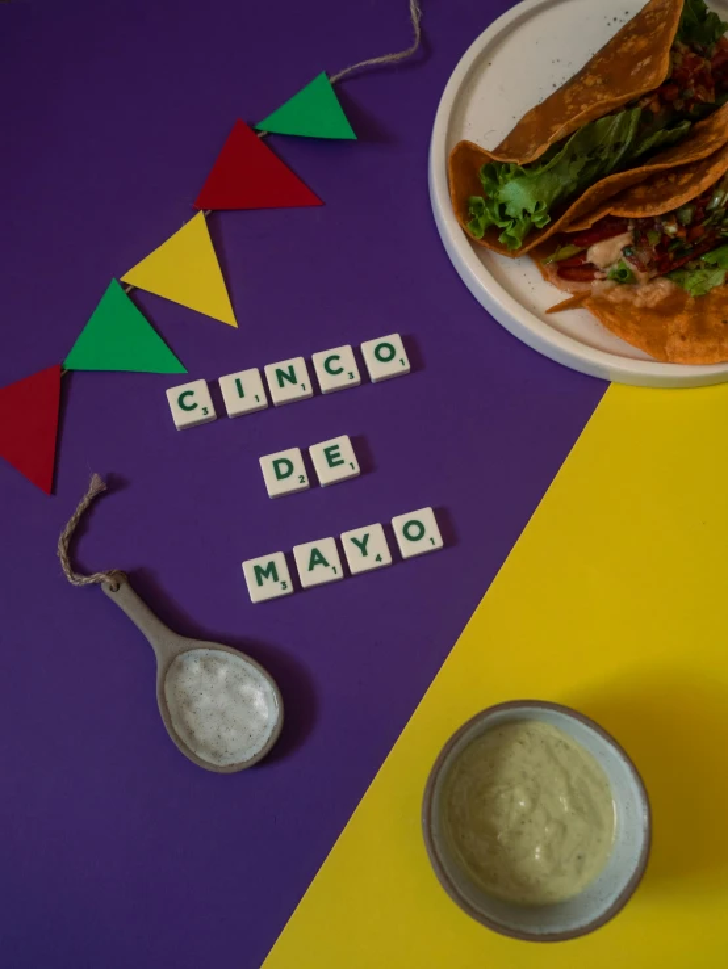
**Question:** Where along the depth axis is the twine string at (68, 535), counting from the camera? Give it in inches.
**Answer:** Roughly 21.7 inches from the viewpoint.

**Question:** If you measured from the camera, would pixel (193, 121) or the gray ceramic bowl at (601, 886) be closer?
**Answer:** Pretty sure it's the gray ceramic bowl at (601, 886).

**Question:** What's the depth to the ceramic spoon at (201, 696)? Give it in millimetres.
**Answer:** 532 millimetres, roughly.

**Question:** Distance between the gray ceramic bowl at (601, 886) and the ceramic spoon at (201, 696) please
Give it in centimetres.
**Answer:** Around 18.1 centimetres.

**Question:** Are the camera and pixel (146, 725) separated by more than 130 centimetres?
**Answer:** no

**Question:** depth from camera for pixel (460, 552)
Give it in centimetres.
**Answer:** That's 56.0 centimetres.

